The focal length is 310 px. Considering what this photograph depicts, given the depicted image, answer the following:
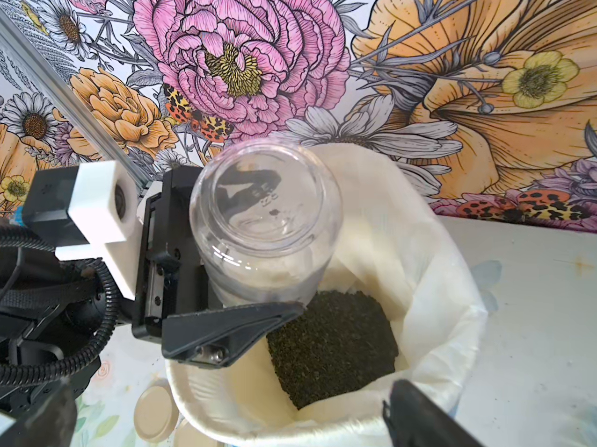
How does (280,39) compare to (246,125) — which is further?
(246,125)

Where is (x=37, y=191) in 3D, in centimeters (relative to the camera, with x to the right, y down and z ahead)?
(-12.7, -1.5, 13.0)

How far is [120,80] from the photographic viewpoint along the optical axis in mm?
569

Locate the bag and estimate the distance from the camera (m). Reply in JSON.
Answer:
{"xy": [437, 311], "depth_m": 0.268}

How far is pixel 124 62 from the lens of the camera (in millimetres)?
529

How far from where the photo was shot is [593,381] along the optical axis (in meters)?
0.47

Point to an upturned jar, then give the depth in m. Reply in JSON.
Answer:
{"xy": [264, 222], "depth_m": 0.163}

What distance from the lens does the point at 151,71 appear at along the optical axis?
0.53m

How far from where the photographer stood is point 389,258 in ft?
1.33

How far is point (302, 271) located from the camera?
0.17 m

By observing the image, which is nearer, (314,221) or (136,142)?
(314,221)

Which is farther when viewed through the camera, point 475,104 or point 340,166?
point 475,104

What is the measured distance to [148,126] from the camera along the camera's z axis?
2.184ft

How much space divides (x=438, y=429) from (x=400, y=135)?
48.0cm

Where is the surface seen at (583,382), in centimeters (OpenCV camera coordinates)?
(33.5, 17.9, 47.1)

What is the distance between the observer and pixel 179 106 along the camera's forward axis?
0.59 m

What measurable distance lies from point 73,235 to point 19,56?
70.3cm

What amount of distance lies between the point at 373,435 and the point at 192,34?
0.51m

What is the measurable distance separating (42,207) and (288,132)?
1.572ft
